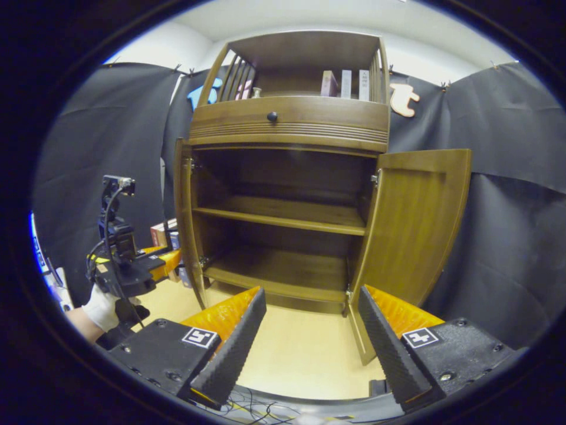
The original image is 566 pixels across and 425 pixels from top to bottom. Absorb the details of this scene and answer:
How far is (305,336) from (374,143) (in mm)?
467

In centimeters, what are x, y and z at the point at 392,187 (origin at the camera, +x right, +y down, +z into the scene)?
(15.7, -4.2, 23.6)

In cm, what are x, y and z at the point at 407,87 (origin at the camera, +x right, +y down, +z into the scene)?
(49.1, -61.5, 49.1)

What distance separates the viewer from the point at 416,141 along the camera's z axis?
55.3 centimetres

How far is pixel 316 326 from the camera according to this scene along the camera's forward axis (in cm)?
36.5

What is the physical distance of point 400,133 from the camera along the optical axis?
1.843 ft

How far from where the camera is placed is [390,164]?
9.46 inches

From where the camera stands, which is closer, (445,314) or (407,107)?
(445,314)

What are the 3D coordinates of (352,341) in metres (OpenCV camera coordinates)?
(0.141, 0.326, 0.304)

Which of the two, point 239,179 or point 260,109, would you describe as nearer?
point 260,109

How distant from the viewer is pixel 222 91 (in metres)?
0.401

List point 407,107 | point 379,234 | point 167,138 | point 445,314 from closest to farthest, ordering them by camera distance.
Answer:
1. point 379,234
2. point 445,314
3. point 407,107
4. point 167,138

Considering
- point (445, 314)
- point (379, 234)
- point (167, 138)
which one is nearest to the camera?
point (379, 234)

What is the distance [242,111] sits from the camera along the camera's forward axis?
0.310 meters

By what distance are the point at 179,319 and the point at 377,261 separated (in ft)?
1.545

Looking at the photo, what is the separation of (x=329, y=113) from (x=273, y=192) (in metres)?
0.373

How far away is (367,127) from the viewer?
269 millimetres

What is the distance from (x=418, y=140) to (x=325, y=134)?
1.811 feet

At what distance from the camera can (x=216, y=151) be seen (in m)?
0.455

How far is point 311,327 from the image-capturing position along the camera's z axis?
14.23 inches

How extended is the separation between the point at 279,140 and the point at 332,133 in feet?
0.304

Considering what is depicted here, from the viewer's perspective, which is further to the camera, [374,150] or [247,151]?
[247,151]

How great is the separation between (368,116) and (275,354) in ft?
1.781
